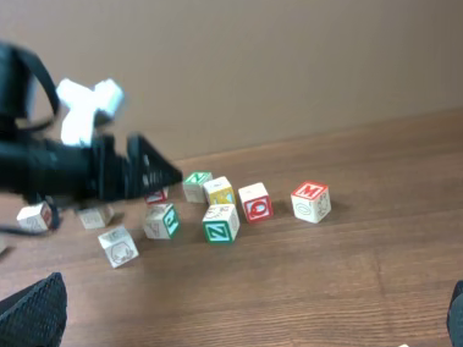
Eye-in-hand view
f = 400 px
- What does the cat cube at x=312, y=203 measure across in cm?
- 4.1 centimeters
